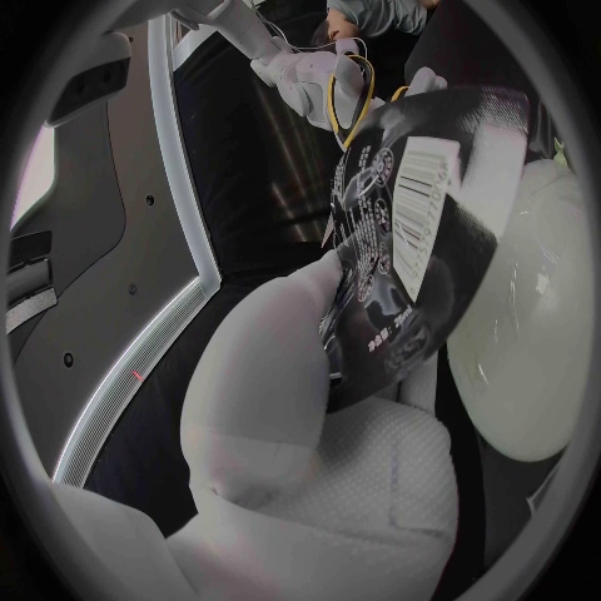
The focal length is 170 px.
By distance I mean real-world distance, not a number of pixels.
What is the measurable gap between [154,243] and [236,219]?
75.8cm

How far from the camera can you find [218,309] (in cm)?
149.4

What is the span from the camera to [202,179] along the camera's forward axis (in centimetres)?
135.2

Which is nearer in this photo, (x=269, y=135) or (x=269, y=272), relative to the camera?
(x=269, y=135)

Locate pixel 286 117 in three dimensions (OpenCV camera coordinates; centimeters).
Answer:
(-11.7, -108.7, 99.9)

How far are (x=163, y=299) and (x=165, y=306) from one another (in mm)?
54

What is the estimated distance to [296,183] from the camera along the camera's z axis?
1.209m

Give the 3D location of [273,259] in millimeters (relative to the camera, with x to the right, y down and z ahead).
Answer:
(-261, -292, 1549)

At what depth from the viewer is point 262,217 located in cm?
139.9

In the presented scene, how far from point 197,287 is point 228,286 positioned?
1.132 ft

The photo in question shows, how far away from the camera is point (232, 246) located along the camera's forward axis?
1610mm

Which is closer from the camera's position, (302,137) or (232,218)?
(302,137)

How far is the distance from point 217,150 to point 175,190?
0.477m

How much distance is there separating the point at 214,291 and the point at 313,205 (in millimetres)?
1250

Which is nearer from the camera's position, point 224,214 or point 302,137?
point 302,137

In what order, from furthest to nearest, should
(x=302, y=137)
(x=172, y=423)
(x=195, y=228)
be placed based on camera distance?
(x=195, y=228) → (x=302, y=137) → (x=172, y=423)

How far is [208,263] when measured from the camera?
161.6 cm

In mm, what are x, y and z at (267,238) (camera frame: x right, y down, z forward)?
(-309, -435, 1474)

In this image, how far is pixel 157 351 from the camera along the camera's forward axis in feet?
3.713

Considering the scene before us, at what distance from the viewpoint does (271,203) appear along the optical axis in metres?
1.326

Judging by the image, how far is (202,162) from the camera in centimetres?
126.6

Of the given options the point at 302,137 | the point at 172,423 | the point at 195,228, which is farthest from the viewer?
the point at 195,228

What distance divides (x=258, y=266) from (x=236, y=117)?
1.113 metres
